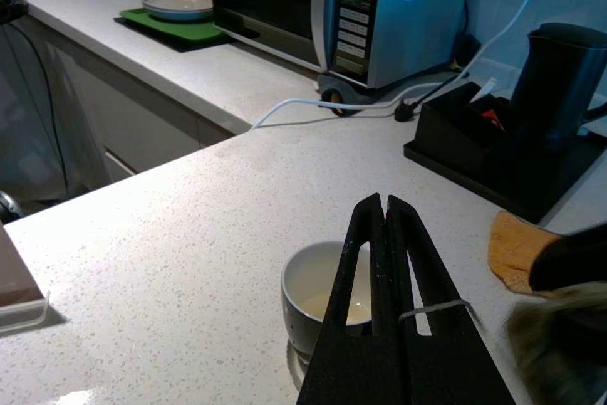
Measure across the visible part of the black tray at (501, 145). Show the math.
Real span: about 27.2 cm
Edges: (423, 107), (574, 182)
Span in pixels = sqrt((574 - 423)^2 + (182 - 107)^2) = 169 px
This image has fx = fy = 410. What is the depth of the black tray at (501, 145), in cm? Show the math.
Distance = focal length * real span / span in pixels = 410 * 27.2 / 169 = 66.0 cm
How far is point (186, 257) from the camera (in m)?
0.458
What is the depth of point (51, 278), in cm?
41.8
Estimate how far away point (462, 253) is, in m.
0.507
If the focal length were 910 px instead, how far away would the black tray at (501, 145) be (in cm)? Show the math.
Distance = focal length * real span / span in pixels = 910 * 27.2 / 169 = 146.5 cm
